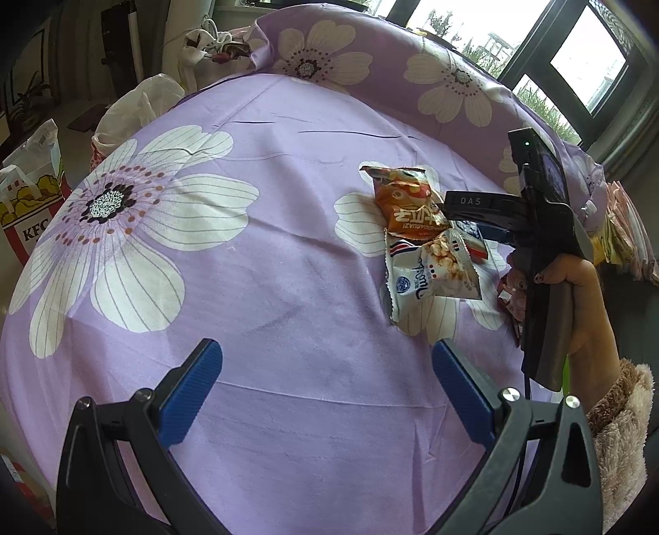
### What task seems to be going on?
Handling snack packets with hand-held grippers

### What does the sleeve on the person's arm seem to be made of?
Fluffy, fleece-like fabric

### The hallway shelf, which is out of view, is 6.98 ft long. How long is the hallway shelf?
The hallway shelf is 6.98 ft long.

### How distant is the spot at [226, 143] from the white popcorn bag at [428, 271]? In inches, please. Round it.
9

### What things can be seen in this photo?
A purple flowered cloth, small snack packets, a hand holding a black gripper device, two jaws with blue pads, plastic bags and a window.

